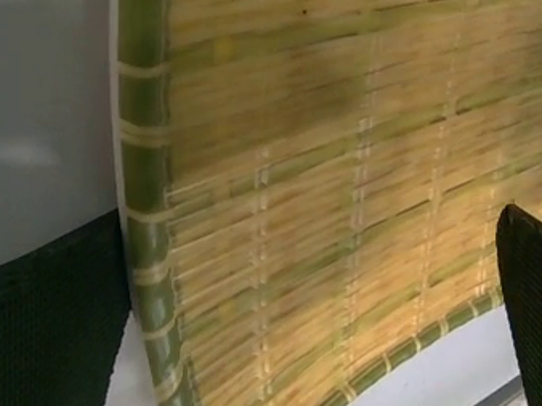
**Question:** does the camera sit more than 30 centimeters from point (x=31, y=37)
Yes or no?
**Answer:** no

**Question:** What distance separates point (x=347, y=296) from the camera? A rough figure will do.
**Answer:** approx. 21 centimeters

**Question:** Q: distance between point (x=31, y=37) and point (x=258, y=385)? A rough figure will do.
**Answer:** approx. 12 centimeters

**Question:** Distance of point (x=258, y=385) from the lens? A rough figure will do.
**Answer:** approx. 20 centimeters

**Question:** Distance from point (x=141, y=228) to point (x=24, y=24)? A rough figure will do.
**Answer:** approx. 5 centimeters

